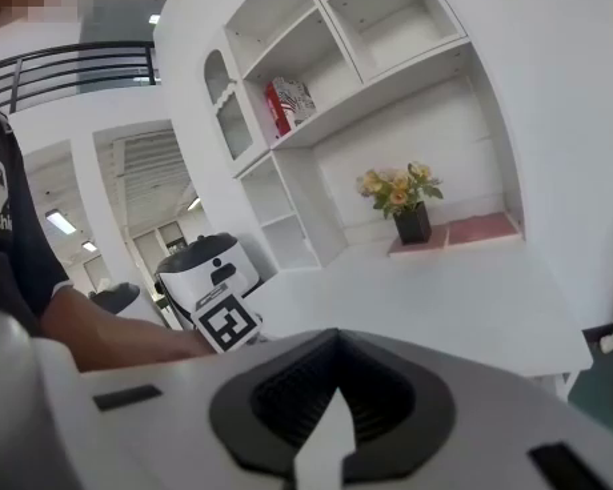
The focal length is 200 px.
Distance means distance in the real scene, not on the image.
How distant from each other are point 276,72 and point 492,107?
30.66 inches

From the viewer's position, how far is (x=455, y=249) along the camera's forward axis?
472mm

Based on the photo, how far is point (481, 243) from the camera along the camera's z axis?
41.7 centimetres

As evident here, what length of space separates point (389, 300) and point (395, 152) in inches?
21.28

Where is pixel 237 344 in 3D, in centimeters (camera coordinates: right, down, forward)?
(-8.6, 12.0, 23.4)

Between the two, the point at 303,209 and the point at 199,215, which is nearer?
the point at 303,209

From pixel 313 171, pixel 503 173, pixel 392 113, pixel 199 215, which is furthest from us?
pixel 199 215

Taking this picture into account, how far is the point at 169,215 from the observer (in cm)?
585.6

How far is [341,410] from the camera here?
34.0 cm

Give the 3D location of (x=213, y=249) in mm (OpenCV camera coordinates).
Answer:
(-551, 31, 1182)

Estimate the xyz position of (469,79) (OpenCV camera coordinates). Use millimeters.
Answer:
(484, -523, 378)

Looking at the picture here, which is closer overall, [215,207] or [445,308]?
[445,308]

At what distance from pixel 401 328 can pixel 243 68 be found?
102.0 cm

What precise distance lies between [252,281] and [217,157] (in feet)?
2.922

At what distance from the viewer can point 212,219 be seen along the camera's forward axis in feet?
5.892

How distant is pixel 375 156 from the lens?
2.319 ft

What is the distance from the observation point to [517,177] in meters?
0.292

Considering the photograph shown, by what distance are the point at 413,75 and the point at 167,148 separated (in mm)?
3035

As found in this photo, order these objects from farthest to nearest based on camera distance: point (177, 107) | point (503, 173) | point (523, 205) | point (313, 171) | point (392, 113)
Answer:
point (177, 107), point (313, 171), point (392, 113), point (503, 173), point (523, 205)

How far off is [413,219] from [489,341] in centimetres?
41.4

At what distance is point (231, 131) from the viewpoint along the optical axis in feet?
2.666

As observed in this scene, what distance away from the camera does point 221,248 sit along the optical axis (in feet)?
4.017

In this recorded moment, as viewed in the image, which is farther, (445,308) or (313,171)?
(313,171)
